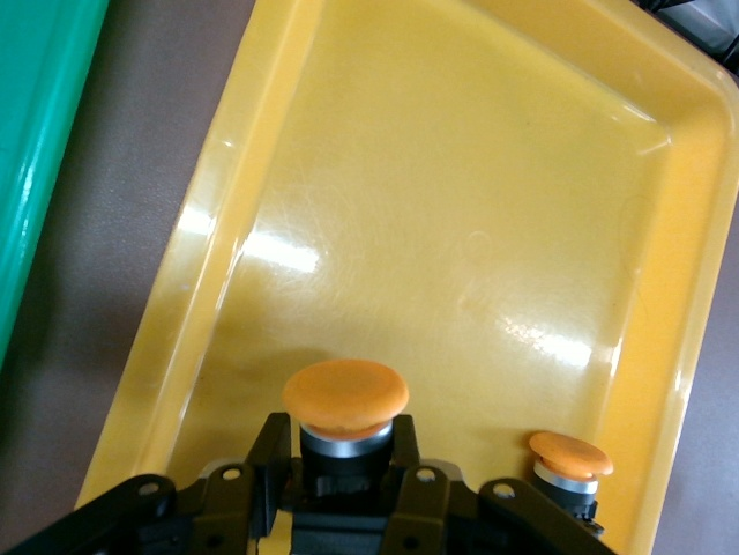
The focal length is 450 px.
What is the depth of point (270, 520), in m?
0.128
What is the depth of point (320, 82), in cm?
19.8
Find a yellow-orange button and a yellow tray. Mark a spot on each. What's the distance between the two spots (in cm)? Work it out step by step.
Yellow-orange button: at (344, 398), depth: about 14.0 cm
Yellow tray: at (473, 195), depth: about 22.6 cm
Offset across the image: about 10.0 cm
Depth offset = 22.6 - 14.0 = 8.6 cm
Distance = sqrt(offset across the image^2 + depth offset^2) = sqrt(10.0^2 + 8.6^2) = 13.2 cm
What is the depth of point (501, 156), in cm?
23.1
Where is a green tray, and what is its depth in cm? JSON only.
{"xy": [39, 45], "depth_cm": 16.3}
